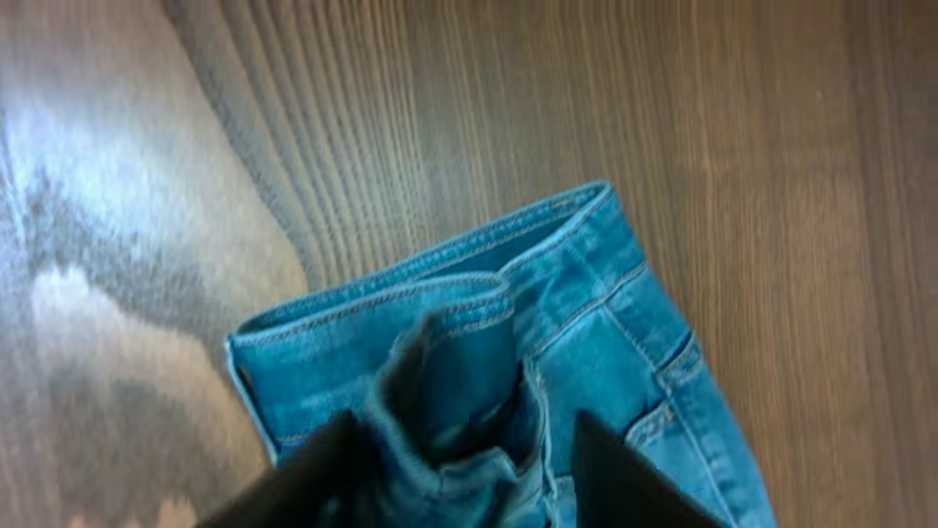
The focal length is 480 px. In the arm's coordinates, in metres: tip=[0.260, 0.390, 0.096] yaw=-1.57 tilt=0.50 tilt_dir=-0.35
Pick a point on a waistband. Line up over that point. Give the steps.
Waistband: pixel (529, 269)
Spot straight below the gripper: (419, 347)
Error right in the picture ≈ 0.042 m
Error up in the picture ≈ 0.034 m
Picture right, in the arm's axes = (cos(yaw), sin(yaw)) = (cos(-1.57), sin(-1.57)) = (0.001, -1.000)
Picture up, in the arm's axes = (-sin(yaw), cos(yaw)) = (1.000, 0.001)
Move = error right × picture right + error up × picture up = 0.042 × (0.001, -1.000) + 0.034 × (1.000, 0.001) = (0.034, -0.042) m
Goal = tip + move = (0.260, 0.390) + (0.034, -0.042) = (0.294, 0.348) m
Distance to move = √(0.034² + (-0.042)²) = 0.054 m
Already lined up (within 0.02 m)? 0.054 ≥ 0.02, so no
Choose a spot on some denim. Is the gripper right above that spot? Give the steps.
Denim: pixel (551, 301)
Spot straight below the gripper: (419, 347)
Error right in the picture ≈ 0.052 m
Error up in the picture ≈ 0.020 m
Picture right, in the arm's axes = (cos(yaw), sin(yaw)) = (cos(-1.57), sin(-1.57)) = (0.001, -1.000)
Picture up, in the arm's axes = (-sin(yaw), cos(yaw)) = (1.000, 0.001)
Move = error right × picture right + error up × picture up = 0.052 × (0.001, -1.000) + 0.020 × (1.000, 0.001) = (0.020, -0.052) m
Goal = tip + move = (0.260, 0.390) + (0.020, -0.052) = (0.280, 0.338) m
Distance to move = √(0.020² + (-0.052)²) = 0.056 m
Lined up (within 0.02 m)? 0.056 ≥ 0.02, so no
